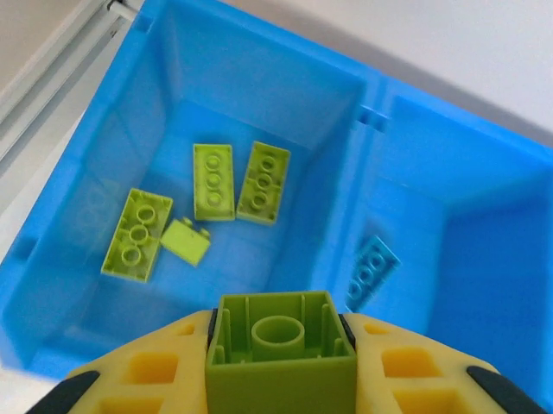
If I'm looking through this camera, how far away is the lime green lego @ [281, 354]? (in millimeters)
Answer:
76 millimeters
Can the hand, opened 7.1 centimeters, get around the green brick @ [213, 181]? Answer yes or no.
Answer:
yes
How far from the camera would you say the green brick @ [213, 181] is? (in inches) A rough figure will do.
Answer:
11 inches
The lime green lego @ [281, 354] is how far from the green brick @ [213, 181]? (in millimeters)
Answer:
215 millimeters
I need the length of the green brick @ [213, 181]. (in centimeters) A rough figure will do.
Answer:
6 centimeters
